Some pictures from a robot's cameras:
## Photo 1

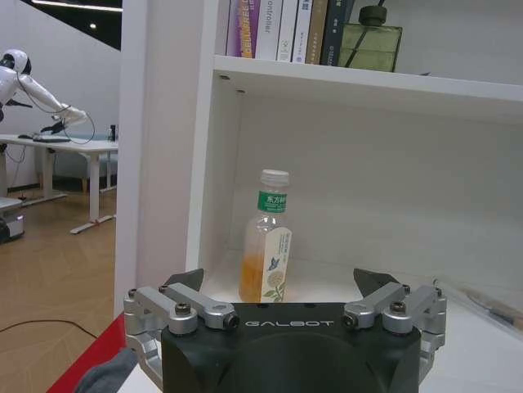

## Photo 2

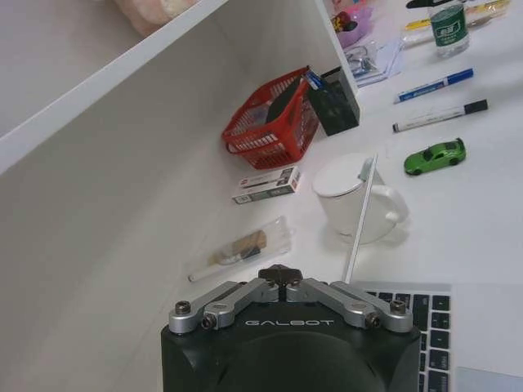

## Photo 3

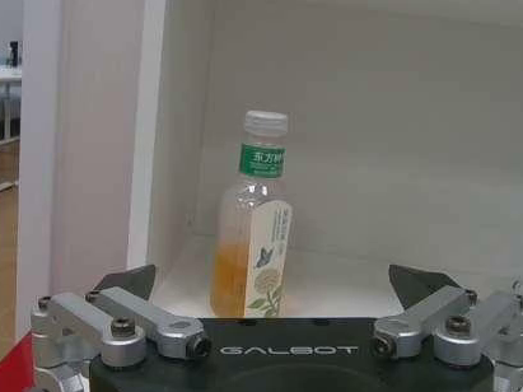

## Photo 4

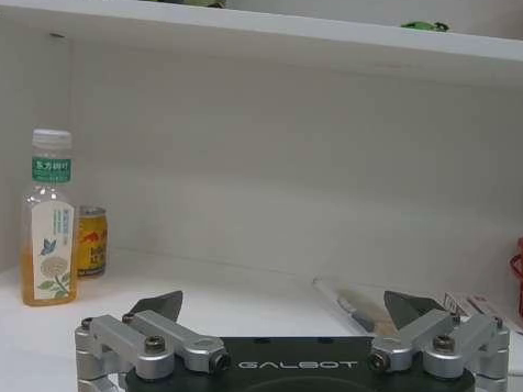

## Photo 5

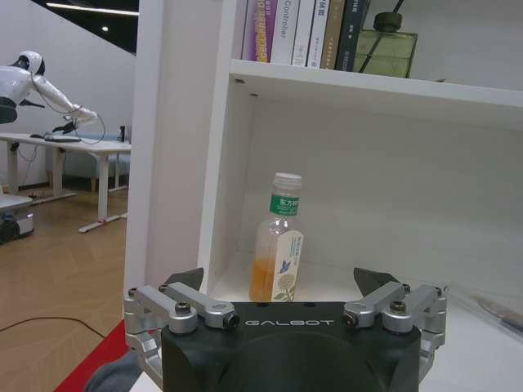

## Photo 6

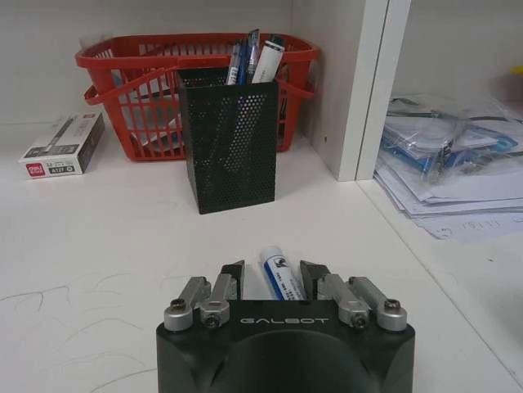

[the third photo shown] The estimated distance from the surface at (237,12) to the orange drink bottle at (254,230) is 320 millimeters.
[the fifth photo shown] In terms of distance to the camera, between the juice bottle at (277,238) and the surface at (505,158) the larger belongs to the surface at (505,158).
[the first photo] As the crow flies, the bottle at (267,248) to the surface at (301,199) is 243 millimeters.
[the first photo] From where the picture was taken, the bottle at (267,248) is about 451 millimeters away.
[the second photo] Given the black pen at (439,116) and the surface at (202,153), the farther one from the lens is the surface at (202,153).
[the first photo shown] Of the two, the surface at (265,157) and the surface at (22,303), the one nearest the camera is the surface at (265,157).
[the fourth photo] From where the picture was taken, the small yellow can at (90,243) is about 578 millimeters away.
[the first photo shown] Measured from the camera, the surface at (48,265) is 2129 millimeters away.
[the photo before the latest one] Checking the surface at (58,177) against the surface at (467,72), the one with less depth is the surface at (467,72).
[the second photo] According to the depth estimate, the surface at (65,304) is 453 millimeters from the camera.
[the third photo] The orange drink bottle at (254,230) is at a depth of 454 millimeters.
